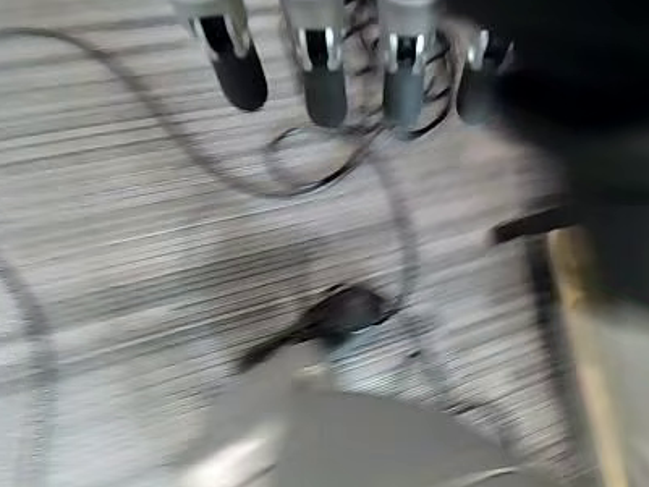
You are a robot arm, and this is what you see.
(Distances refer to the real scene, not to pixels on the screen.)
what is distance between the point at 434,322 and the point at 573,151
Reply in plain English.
25.3 in

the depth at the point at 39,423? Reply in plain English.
Close to 23.8 in.

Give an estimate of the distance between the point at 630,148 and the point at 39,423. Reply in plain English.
Approximately 27.0 in.

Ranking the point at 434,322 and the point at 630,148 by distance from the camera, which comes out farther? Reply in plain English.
The more distant is the point at 434,322.

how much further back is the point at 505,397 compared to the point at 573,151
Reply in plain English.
24.0 in.

